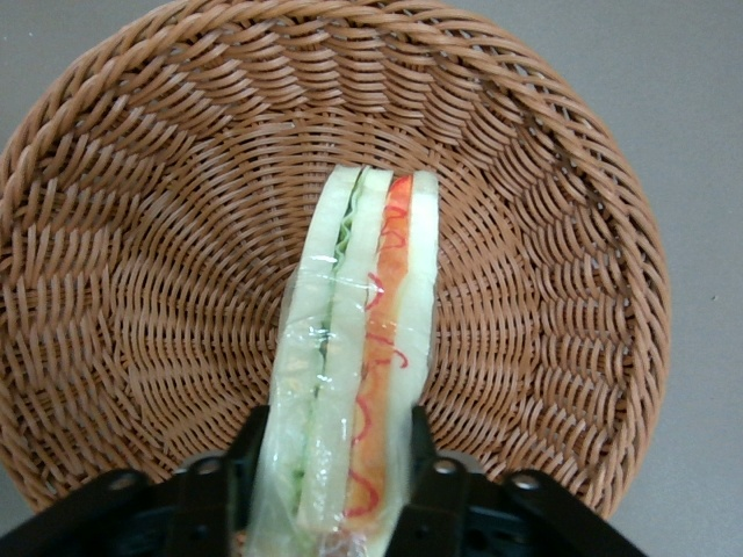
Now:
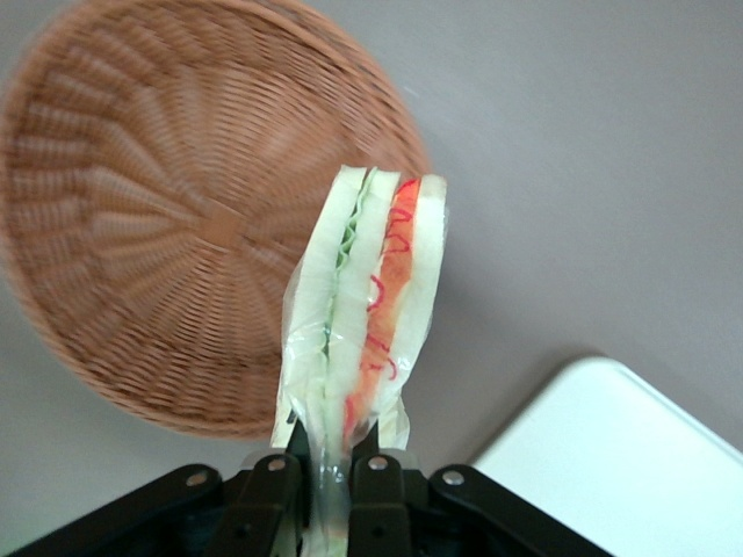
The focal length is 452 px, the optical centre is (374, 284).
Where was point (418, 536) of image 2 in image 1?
on the gripper
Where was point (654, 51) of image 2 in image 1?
out of view
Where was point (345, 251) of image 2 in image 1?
moved
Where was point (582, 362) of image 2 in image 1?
out of view
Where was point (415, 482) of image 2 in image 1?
on the gripper
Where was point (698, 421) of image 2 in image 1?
out of view
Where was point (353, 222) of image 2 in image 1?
moved
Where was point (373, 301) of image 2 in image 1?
moved
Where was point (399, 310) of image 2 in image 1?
moved
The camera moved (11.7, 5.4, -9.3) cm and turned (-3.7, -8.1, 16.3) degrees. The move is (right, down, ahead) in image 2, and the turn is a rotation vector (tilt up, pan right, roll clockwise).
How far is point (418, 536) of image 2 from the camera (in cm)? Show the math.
Match in image 1: it moves with the camera, so can't triangulate
Depth ≈ 10.7 cm
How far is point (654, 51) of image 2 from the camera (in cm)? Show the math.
Match in image 1: out of view, so can't triangulate
Depth ≈ 28.5 cm
